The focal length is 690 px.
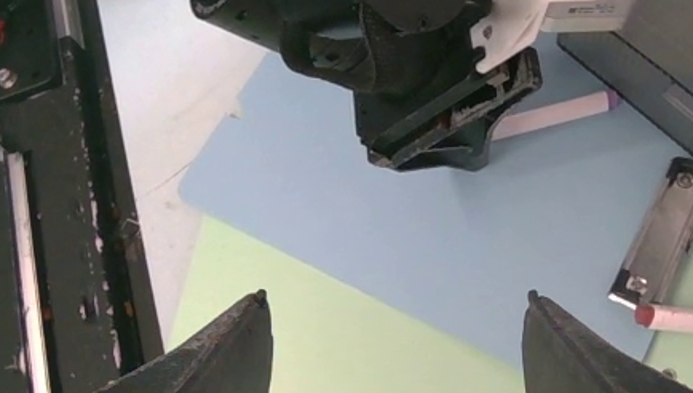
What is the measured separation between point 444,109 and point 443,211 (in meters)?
0.11

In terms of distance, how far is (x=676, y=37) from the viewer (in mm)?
431

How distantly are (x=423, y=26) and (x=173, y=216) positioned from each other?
0.29 m

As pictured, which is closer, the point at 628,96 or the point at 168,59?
the point at 628,96

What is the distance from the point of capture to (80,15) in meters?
0.56

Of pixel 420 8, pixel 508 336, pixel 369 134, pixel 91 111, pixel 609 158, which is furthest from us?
pixel 91 111

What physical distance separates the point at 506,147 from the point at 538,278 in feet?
0.29

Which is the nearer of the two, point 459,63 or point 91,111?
point 459,63

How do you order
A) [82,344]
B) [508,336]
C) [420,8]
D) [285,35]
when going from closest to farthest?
1. [420,8]
2. [285,35]
3. [508,336]
4. [82,344]

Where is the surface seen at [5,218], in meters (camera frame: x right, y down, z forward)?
(-0.232, 0.015, 0.491)

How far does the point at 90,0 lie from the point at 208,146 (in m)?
0.17

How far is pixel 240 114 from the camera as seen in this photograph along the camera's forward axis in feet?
1.59

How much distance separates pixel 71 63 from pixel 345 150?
0.23 meters

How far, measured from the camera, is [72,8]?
1.815 feet

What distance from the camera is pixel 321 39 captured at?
0.28m

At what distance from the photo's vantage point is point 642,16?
443 millimetres

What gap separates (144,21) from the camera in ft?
1.76

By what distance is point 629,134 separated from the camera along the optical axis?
41.3 cm

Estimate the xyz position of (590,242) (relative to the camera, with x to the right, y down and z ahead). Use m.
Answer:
(0.142, 0.026, 0.390)

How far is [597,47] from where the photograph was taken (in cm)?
40.5

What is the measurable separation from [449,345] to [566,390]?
0.29 metres

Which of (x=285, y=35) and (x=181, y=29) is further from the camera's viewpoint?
(x=181, y=29)

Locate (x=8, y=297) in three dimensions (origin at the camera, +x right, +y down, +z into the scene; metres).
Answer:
(-0.220, 0.067, 0.467)
